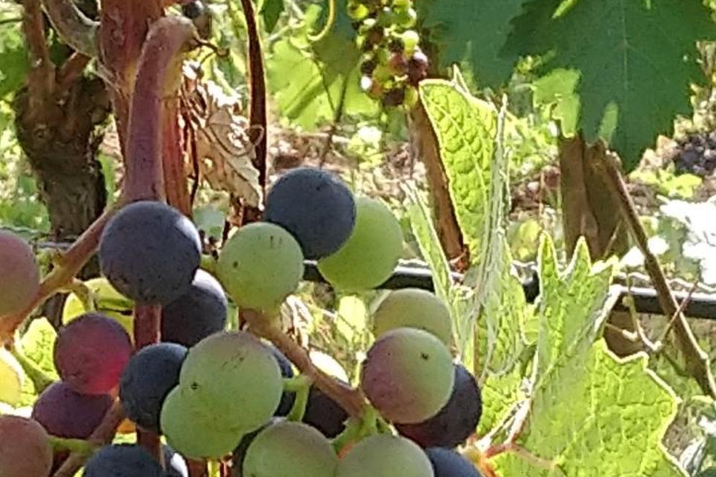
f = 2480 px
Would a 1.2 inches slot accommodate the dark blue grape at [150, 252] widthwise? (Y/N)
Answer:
Y
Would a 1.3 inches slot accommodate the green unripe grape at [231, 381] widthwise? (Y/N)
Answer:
Y
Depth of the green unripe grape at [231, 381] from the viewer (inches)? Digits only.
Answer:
13.2
